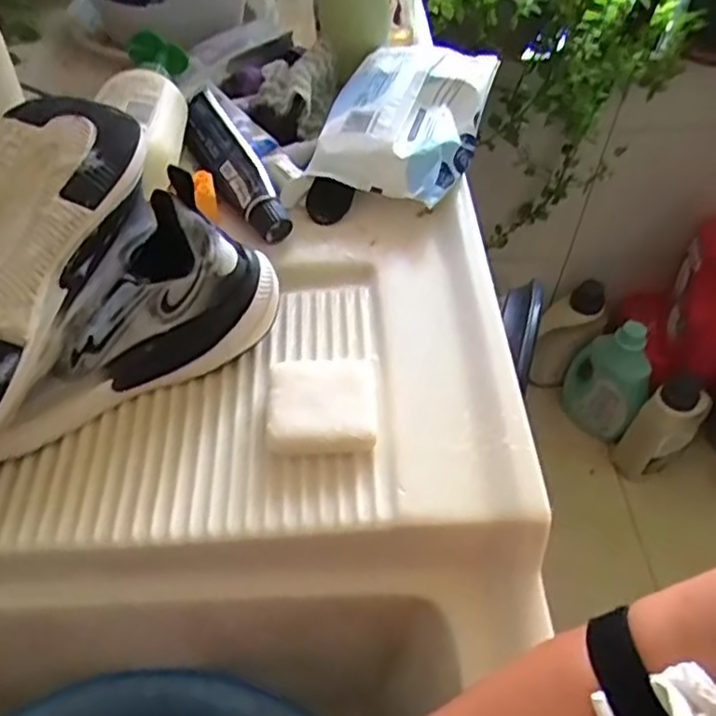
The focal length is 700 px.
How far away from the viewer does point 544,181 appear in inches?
53.09

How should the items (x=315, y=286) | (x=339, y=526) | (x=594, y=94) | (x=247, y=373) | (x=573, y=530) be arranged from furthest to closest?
(x=573, y=530) > (x=594, y=94) > (x=315, y=286) > (x=247, y=373) > (x=339, y=526)

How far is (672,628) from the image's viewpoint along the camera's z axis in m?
0.294

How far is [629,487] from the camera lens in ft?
4.997

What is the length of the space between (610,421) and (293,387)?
1.494 m

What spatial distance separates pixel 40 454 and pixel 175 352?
0.101 metres

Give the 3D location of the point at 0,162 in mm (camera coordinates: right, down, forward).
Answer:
(-206, -113, 400)

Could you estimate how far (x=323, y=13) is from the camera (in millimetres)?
642

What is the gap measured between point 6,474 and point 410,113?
15.63 inches

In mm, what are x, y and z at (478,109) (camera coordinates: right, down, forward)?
(104, -214, 598)

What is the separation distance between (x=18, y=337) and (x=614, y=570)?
142.7 cm

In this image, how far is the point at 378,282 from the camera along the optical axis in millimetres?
515

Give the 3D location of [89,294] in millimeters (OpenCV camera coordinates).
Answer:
(-160, -38, 415)

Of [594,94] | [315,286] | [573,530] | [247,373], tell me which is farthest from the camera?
[573,530]

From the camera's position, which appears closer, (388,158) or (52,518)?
(52,518)

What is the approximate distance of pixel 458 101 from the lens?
0.590 metres

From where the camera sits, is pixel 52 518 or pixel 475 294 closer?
pixel 52 518

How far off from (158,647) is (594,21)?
958mm

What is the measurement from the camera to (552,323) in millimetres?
1597

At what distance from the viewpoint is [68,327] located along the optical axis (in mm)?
405

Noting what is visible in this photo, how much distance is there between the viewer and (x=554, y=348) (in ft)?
5.383
